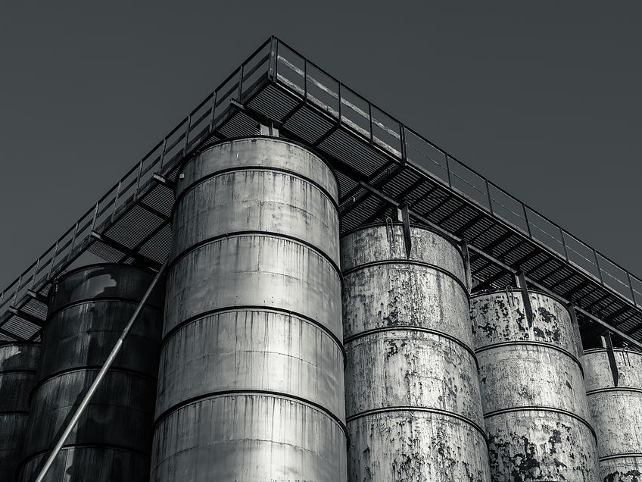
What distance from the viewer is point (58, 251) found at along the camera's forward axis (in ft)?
74.8

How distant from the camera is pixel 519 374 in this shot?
1874 cm

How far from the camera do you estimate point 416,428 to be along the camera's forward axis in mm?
15763

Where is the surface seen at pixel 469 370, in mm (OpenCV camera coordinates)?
(3037, 2651, 17272)

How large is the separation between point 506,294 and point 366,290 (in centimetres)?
417

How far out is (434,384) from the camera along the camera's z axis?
16.3m

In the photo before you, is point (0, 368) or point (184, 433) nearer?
point (184, 433)

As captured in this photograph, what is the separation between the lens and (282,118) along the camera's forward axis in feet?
60.3

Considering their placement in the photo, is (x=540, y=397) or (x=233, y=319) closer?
(x=233, y=319)

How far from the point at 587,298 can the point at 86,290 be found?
13825mm

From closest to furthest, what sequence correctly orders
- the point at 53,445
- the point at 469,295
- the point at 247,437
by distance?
the point at 247,437 < the point at 53,445 < the point at 469,295

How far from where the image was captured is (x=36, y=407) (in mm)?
17427

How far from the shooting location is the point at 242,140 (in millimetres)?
16864

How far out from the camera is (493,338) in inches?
763

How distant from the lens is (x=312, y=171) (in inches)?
667

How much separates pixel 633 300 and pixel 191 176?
1491cm

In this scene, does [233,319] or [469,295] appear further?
[469,295]

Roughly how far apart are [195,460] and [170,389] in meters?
1.63

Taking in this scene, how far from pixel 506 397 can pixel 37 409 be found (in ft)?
32.6

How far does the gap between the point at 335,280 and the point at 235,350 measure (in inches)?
119

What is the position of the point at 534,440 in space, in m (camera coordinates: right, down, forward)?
(4.50, 4.19, 17.80)

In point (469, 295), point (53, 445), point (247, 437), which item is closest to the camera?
point (247, 437)

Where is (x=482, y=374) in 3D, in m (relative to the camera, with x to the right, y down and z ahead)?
(3.64, 3.01, 19.07)
